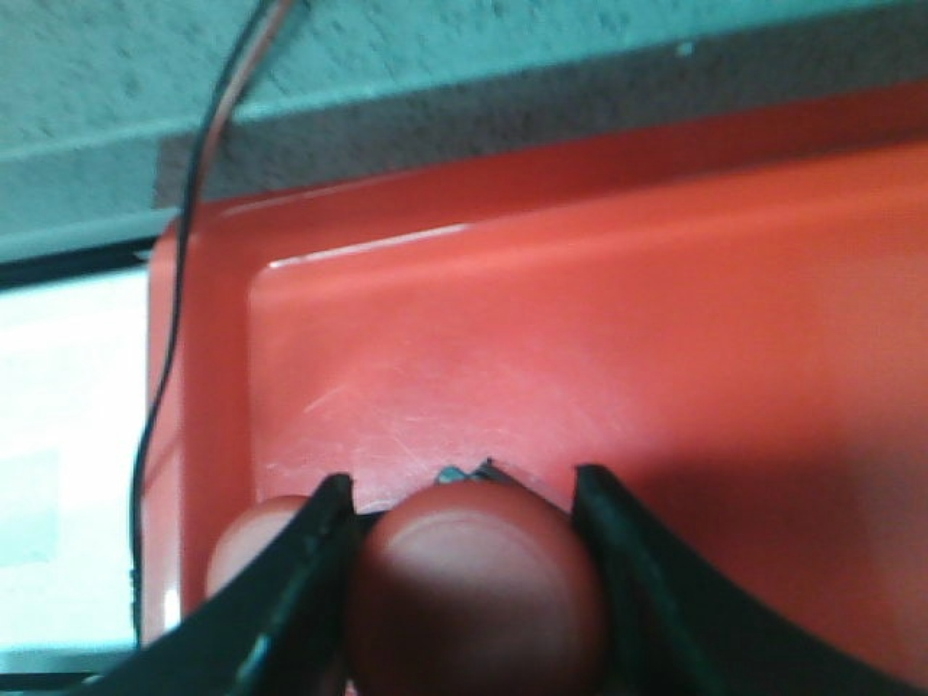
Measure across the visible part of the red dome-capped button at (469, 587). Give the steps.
Physical size: about 3.1 cm
Edges: (351, 587), (599, 587)
Apparent size = 599 - 351 = 248 px
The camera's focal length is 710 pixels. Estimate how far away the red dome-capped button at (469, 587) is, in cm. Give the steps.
Distance = focal length * physical size / apparent size = 710 * 3.1 / 248 = 8.9 cm
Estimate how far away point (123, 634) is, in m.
0.247
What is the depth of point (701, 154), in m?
0.239
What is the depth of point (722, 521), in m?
0.224
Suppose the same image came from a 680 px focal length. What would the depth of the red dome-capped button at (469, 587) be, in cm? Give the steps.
Distance = focal length * physical size / apparent size = 680 * 3.1 / 248 = 8.5 cm
